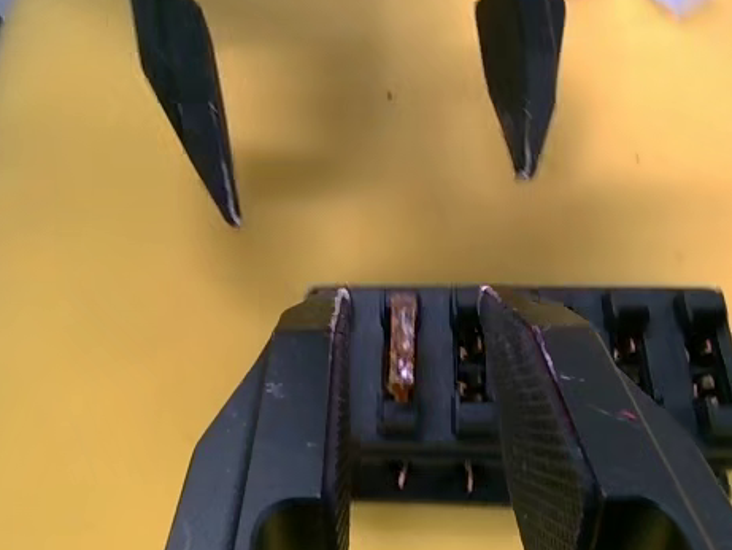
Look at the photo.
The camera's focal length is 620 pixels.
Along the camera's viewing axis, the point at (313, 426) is 6.5 centimeters out.
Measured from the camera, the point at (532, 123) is 14.4 centimeters away.
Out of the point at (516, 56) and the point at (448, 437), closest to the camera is the point at (448, 437).
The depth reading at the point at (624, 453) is 6.3 centimeters.
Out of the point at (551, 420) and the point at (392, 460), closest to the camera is the point at (551, 420).
